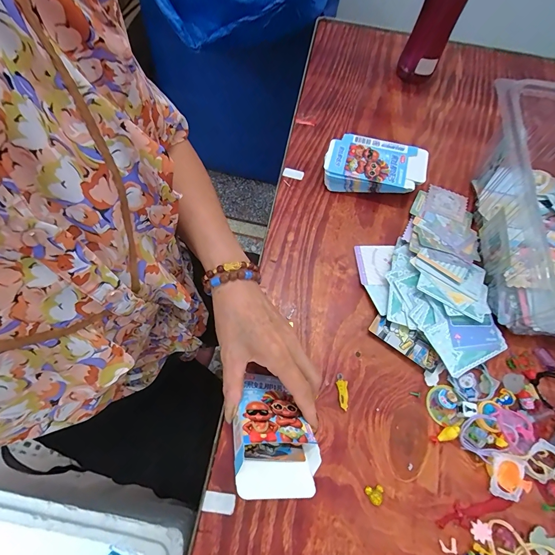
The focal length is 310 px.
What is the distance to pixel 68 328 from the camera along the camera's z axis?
0.221m

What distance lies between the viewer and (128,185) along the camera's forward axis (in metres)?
0.228

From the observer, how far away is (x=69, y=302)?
22.3 centimetres

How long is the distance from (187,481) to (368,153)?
54.7 cm

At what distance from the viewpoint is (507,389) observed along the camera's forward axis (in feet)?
1.213

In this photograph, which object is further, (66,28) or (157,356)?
(157,356)

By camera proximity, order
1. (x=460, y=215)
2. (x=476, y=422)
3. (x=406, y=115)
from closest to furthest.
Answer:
(x=476, y=422) → (x=460, y=215) → (x=406, y=115)

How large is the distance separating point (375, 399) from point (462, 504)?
0.128 metres

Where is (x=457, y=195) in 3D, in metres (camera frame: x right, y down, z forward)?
(0.284, -0.129, 0.489)

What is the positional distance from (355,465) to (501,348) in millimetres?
224

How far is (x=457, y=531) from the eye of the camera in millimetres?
312

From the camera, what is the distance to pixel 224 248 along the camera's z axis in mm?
315

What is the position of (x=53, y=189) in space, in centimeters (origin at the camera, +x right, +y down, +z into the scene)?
(-13.7, -5.4, 18.9)

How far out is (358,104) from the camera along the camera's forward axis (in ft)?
1.893

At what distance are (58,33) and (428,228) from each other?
443 millimetres

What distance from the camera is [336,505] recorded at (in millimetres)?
317

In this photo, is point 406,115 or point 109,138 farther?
point 406,115

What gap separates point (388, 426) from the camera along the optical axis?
0.352 m

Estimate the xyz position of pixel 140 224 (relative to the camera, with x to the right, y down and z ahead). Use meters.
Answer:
(-0.112, -0.043, 0.253)

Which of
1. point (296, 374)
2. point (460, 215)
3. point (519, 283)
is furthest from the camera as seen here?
point (460, 215)

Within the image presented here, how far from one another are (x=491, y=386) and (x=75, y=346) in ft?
1.416

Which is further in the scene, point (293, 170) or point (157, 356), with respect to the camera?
point (293, 170)

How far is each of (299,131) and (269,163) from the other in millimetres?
776
